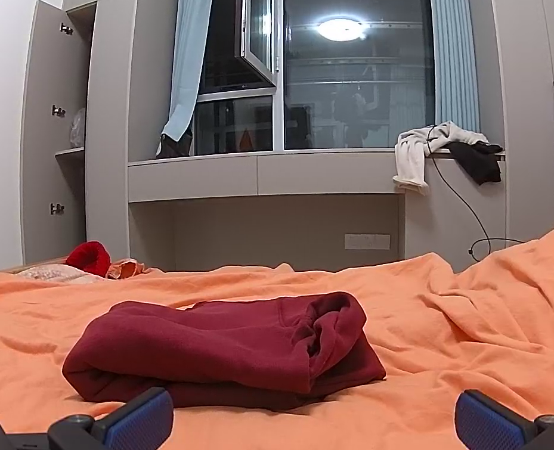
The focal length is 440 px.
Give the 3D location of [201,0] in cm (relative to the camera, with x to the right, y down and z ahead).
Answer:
(-50.8, -146.7, 258.2)

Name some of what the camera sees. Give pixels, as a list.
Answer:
- window ledge (309, 176)

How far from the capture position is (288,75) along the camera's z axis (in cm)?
290.7

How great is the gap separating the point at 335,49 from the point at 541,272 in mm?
2674

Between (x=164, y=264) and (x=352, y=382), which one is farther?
(x=164, y=264)

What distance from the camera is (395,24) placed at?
279.2 centimetres

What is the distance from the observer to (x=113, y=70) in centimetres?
224.3

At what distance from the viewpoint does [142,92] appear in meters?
2.353

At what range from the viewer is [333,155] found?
2007 millimetres

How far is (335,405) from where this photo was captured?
289mm

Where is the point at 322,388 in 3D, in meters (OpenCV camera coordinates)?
(0.034, 0.125, 0.320)

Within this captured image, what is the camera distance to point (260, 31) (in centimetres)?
260.3

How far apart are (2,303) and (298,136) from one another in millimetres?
2404

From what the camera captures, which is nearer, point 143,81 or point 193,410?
point 193,410

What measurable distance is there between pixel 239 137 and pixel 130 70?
0.917 metres

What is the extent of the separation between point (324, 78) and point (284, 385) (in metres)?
2.832

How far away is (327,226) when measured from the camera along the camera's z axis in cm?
255.2

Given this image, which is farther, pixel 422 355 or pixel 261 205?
pixel 261 205
